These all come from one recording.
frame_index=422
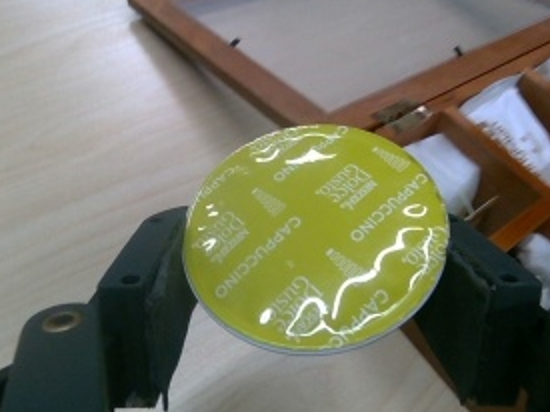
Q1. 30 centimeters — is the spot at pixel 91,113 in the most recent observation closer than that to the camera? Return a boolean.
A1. true

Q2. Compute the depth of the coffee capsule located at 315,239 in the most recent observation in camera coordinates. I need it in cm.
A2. 8.7 centimeters

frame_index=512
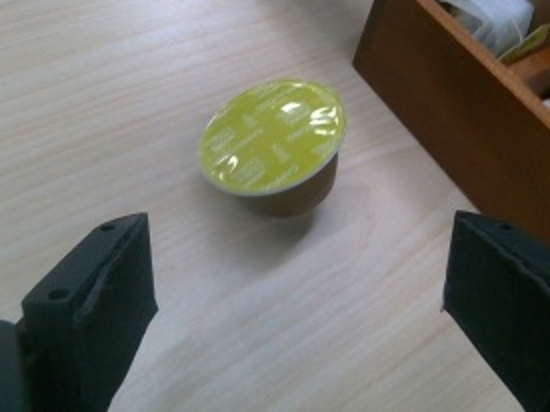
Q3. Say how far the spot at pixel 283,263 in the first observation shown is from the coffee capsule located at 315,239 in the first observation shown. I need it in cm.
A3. 0.8 centimeters

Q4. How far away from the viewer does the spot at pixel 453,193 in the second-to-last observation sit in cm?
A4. 17.8 centimeters

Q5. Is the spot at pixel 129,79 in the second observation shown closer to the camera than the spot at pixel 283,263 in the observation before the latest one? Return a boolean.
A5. false

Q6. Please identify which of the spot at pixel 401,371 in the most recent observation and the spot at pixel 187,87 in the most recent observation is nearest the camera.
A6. the spot at pixel 401,371 in the most recent observation

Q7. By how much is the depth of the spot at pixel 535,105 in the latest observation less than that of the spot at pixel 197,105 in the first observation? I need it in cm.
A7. 10.0 centimeters

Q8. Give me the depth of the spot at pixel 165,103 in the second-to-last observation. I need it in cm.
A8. 24.6 centimeters

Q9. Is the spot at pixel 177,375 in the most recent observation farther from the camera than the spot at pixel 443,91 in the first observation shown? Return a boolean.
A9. false

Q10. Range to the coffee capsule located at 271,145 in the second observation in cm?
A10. 14.8 centimeters

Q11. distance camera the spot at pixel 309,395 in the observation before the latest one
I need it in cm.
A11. 16.9 centimeters

